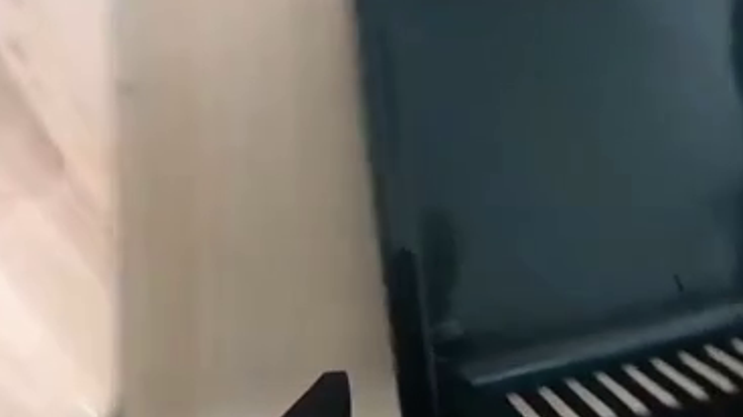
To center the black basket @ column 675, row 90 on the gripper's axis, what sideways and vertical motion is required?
Right 10.4cm; up 4.0cm

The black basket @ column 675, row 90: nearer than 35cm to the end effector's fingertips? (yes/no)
Yes

